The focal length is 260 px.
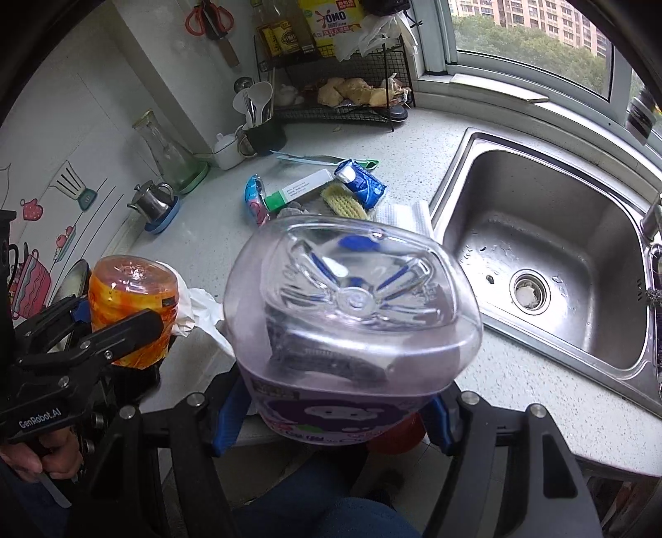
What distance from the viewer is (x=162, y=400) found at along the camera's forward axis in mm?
308

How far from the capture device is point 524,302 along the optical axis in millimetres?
417

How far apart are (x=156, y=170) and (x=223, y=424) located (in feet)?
2.611

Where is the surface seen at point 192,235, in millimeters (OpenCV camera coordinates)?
(-300, -100, 476)

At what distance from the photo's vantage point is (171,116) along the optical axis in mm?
484

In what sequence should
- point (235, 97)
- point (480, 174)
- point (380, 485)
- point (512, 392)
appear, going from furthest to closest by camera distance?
point (380, 485) > point (235, 97) > point (480, 174) > point (512, 392)

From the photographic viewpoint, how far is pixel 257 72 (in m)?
0.500

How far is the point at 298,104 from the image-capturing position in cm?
55.3

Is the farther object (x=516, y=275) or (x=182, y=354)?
(x=516, y=275)

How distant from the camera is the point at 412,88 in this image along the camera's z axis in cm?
44.3

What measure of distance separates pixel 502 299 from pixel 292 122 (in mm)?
684

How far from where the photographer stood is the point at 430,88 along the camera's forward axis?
1.411ft

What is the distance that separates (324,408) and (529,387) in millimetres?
253

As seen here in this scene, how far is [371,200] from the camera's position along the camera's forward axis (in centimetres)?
34.5

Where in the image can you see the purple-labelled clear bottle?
(352, 327)

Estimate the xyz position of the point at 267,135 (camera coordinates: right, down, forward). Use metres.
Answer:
(-0.150, -0.334, 0.495)

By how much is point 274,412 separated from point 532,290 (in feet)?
1.867

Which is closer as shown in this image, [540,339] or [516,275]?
[540,339]
